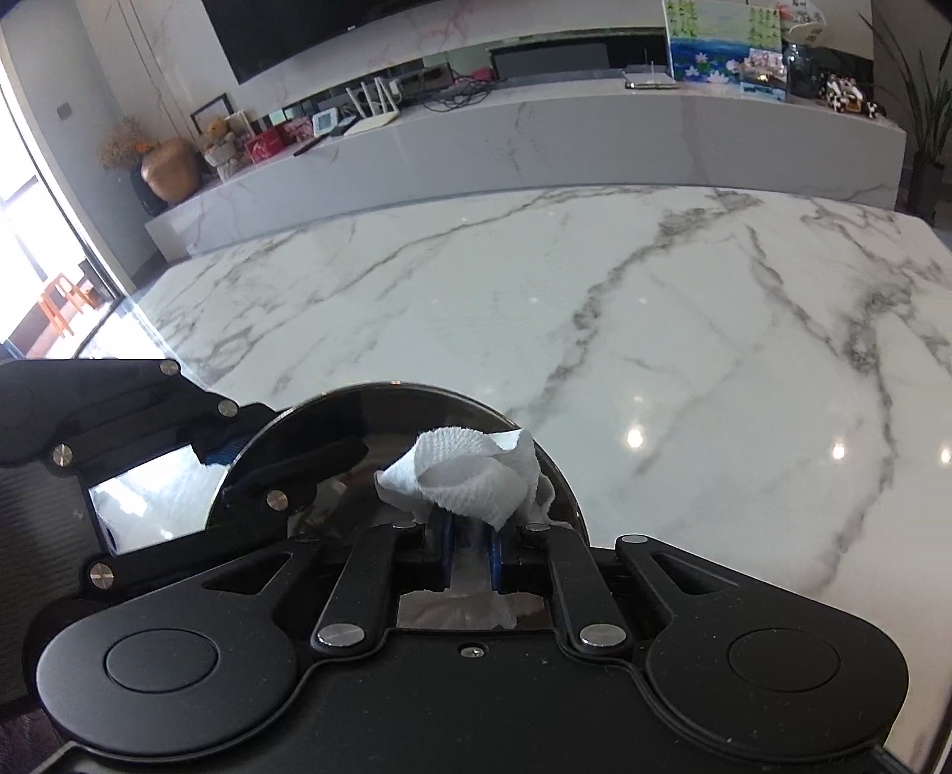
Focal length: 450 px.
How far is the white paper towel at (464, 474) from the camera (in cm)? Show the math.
Physical size ~ 2.2 cm
Opposite edges: (463, 515), (467, 428)
Size in pixels = sqrt((467 - 463)**2 + (515 - 428)**2) = 87 px
Depth = focal length * physical size / size in pixels = 450 * 2.2 / 87 = 11.4 cm
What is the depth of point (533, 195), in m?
0.434
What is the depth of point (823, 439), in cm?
18.9
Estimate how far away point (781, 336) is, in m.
0.240
